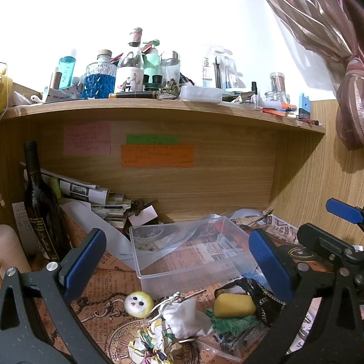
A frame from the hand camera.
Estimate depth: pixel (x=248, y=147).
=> 52.7 cm
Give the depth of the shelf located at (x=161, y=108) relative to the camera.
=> 24.1 cm
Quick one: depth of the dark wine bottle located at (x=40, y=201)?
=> 22.2 cm
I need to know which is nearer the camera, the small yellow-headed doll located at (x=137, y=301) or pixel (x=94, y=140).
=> The small yellow-headed doll located at (x=137, y=301)
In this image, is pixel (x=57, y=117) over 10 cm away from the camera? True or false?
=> True
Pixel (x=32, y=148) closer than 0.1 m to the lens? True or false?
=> False
